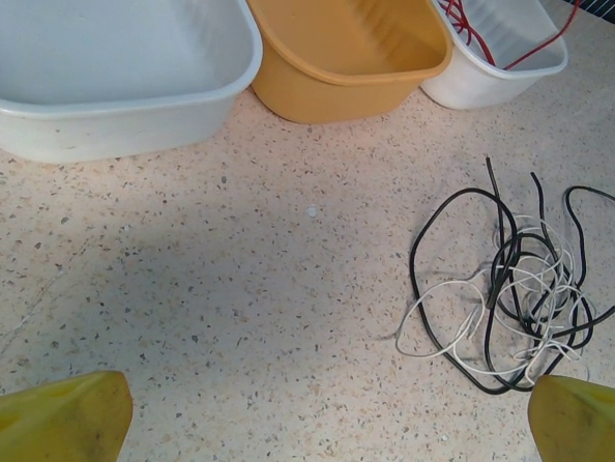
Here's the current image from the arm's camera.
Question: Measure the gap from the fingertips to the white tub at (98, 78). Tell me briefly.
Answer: approx 261 mm

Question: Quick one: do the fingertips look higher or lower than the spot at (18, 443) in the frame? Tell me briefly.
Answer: The fingertips are higher in the frame.

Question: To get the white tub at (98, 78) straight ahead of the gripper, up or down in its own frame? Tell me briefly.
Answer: Move the gripper up.

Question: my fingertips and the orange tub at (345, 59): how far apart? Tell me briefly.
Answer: The fingertips are 328 mm from the orange tub at (345, 59).

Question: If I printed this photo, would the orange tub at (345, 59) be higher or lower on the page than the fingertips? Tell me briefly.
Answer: In the photo, the orange tub at (345, 59) appears higher than the fingertips.

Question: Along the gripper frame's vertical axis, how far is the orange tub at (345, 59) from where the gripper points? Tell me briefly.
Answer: Move the gripper 60 mm up.

